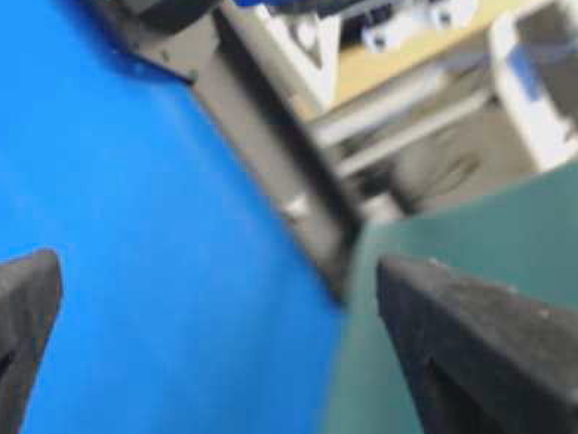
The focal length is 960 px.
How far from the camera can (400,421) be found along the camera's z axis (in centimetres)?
71.0

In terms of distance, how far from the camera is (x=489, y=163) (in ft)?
9.11

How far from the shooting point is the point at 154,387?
0.59 meters

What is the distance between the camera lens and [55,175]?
1.908 ft

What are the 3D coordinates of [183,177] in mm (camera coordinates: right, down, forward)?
(-79, -30, 711)

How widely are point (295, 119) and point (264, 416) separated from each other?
30.6cm

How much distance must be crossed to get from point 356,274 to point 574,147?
1510mm

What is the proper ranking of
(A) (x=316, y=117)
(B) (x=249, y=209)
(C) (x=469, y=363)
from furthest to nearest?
(A) (x=316, y=117) > (B) (x=249, y=209) > (C) (x=469, y=363)

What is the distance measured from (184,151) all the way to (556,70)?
5.777 ft

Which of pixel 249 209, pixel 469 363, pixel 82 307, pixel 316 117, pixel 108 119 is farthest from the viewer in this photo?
pixel 316 117

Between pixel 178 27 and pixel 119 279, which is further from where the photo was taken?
pixel 178 27

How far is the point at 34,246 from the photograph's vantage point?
54.2cm

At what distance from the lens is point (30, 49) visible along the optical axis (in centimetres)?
60.7

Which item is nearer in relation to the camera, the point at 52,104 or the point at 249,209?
the point at 52,104

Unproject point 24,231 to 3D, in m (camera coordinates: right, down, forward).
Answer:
(-0.150, 0.008, 0.538)

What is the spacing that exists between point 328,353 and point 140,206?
0.811ft

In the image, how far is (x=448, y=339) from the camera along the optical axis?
12.5cm

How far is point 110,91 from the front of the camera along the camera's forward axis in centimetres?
67.0

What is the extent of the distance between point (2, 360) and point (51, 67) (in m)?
0.52

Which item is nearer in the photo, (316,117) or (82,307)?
(82,307)

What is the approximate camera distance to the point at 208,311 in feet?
2.22

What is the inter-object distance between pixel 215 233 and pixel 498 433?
60.2 cm

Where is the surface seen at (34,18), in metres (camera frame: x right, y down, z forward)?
(-0.166, -0.130, 0.623)
